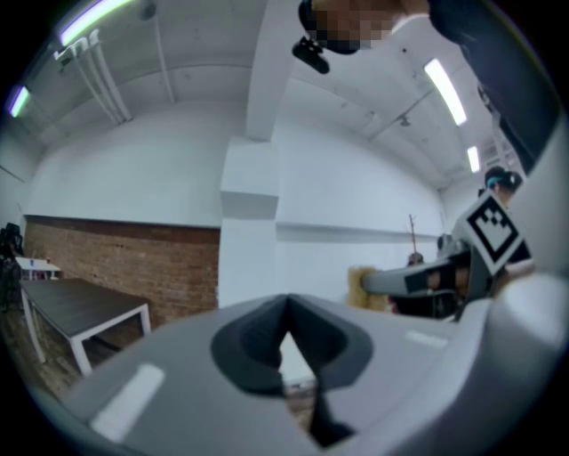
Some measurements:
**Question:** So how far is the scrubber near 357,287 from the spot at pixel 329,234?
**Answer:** ~129.0 centimeters

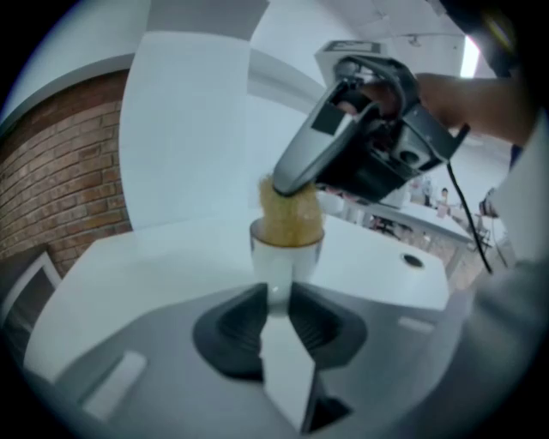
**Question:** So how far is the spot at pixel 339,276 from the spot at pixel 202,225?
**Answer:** ~37.5 centimeters

